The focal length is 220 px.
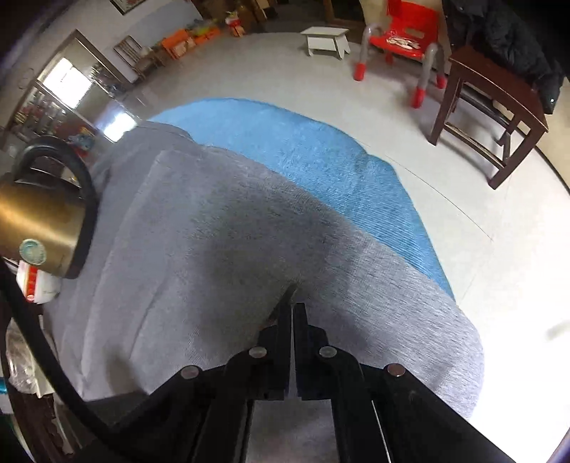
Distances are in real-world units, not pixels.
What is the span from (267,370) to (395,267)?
0.294ft

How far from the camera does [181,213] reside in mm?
181

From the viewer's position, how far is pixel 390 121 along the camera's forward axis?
808mm

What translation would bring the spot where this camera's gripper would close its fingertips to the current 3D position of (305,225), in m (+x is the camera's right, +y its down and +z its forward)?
(0.009, -0.052, 0.009)

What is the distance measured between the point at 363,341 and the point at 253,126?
0.642 ft

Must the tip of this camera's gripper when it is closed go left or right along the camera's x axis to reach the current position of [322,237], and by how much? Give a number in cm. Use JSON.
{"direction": "right", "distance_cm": 2.0}

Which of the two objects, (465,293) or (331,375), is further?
(465,293)

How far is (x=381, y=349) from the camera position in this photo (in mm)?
110

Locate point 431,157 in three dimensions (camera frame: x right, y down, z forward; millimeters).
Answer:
(598, -392, 719)

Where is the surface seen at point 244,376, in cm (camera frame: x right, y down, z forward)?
(-1.5, 4.2, 6.4)

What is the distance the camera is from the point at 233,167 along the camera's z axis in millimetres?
161

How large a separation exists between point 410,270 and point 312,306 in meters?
0.062

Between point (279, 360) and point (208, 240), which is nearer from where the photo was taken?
point (279, 360)

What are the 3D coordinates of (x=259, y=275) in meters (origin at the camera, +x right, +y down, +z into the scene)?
(-0.020, 0.016, 0.146)

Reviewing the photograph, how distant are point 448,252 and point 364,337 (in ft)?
2.448

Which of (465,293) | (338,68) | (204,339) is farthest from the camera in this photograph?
(338,68)

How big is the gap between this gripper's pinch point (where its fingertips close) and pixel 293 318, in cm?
2.6

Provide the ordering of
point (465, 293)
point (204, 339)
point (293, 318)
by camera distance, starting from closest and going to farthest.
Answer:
point (293, 318)
point (204, 339)
point (465, 293)

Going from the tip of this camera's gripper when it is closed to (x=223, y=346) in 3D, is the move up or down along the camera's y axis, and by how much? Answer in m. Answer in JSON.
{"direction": "down", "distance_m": 0.033}

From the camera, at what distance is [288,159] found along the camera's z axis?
0.508 feet

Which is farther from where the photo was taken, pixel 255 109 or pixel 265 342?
pixel 255 109

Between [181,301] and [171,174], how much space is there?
134 mm

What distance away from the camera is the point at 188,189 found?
0.182 meters

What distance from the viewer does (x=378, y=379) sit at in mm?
64

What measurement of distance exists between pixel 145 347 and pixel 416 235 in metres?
0.244

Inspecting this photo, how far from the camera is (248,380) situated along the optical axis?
6.4cm

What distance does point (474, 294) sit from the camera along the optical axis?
0.574 m
